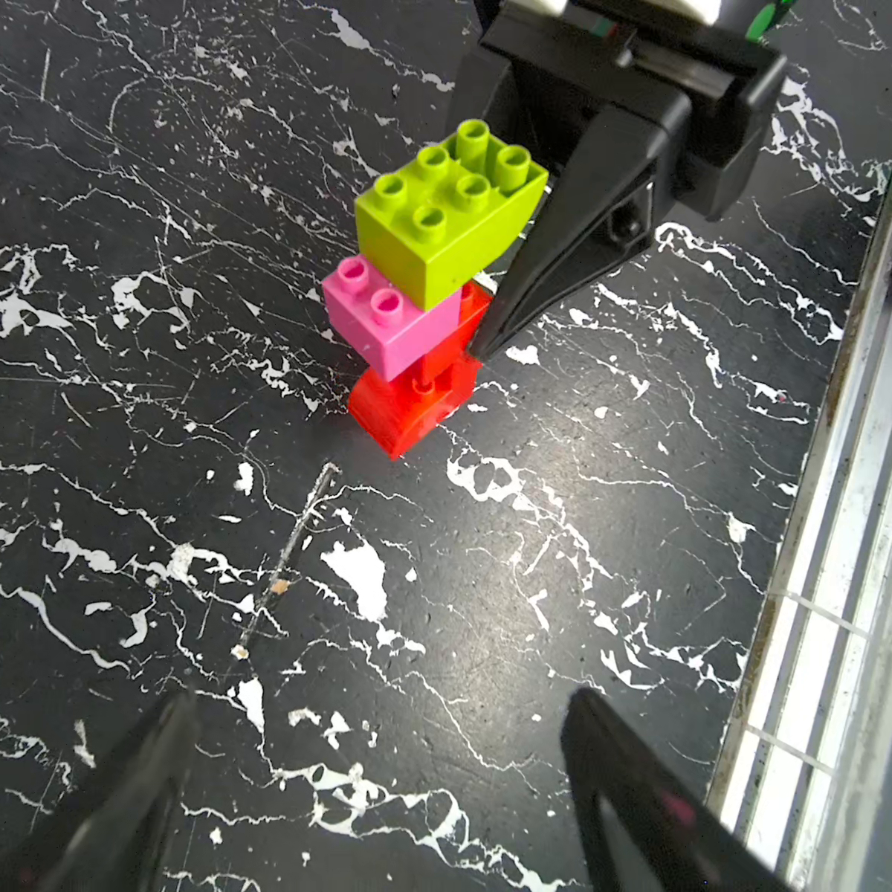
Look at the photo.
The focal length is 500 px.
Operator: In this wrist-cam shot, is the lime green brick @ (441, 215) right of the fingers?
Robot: Yes.
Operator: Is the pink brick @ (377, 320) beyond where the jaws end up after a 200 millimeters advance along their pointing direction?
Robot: No.
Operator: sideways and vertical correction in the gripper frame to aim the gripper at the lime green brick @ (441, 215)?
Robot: 1.5 centimeters right, then 7.8 centimeters up.
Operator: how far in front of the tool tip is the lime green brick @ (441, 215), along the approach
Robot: About 7.4 centimeters.
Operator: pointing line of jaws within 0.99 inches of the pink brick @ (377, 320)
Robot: No.
